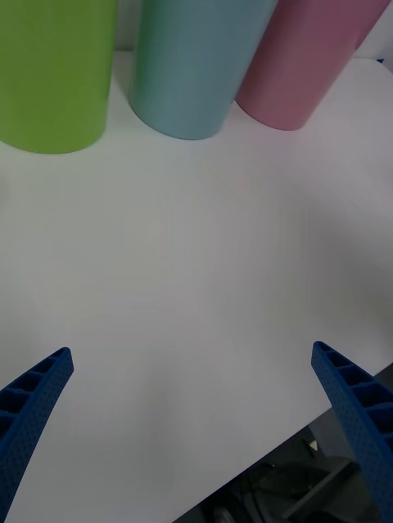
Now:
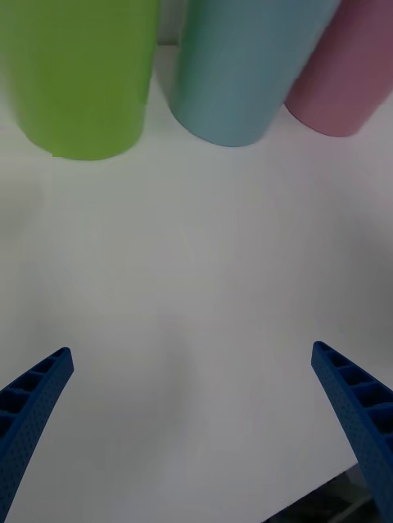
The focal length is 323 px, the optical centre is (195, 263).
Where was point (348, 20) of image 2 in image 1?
[285, 24]
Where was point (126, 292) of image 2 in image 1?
[99, 273]
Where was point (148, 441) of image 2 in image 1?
[130, 406]
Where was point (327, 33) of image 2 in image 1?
[269, 35]
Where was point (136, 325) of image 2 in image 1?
[111, 302]
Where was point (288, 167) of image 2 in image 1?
[244, 157]
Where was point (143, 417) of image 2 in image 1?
[124, 385]
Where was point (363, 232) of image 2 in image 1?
[314, 212]
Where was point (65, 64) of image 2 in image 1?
[27, 58]
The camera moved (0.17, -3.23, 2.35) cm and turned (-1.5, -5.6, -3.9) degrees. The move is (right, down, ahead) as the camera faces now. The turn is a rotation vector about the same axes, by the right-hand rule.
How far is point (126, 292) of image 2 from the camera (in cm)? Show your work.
Same point in image 1: (99, 273)
Lens distortion: small
Corrected for the turn = (99, 273) rotated by (1.5, 5.6, 3.9) degrees = (132, 259)
Disparity in y = 259 - 292 = -33 px
Pixels from centre = 259 - 263 = -4 px
Depth = (focal length * move down - pixels from centre * move ahead) / disparity = (323 * (-3.23) - (-4) * 2.35) / (-33) = (-1043.29 - (-9.4)) / (-33) = -1033.89 / (-33) = 31.3 cm
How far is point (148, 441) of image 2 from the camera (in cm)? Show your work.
Same point in image 1: (130, 406)
Lens distortion: small
Corrected for the turn = (130, 406) rotated by (1.5, 5.6, 3.9) degrees = (154, 390)
Disparity in y = 390 - 441 = -51 px
Pixels from centre = 390 - 263 = 127 px
Depth = (focal length * move down - pixels from centre * move ahead) / disparity = (323 * (-3.23) - 127 * 2.35) / (-51) = (-1043.29 - 298.45) / (-51) = -1341.74 / (-51) = 26.3 cm
